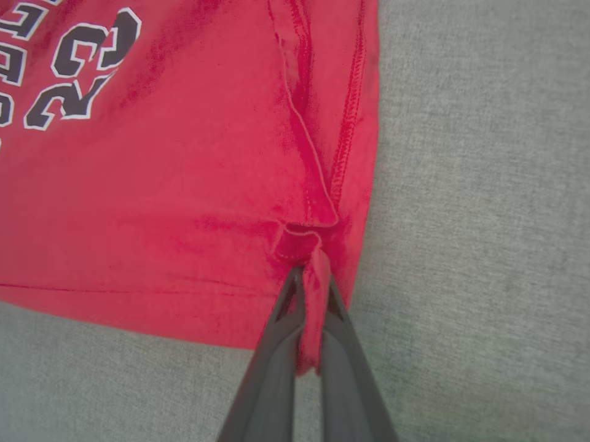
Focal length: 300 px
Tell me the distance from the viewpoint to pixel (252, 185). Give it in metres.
0.141
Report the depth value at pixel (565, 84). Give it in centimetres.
12.1
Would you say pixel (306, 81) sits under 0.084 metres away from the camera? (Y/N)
N
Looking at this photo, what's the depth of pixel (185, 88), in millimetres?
170
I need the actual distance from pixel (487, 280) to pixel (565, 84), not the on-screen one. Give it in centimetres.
8.8
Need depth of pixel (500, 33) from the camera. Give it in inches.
5.4
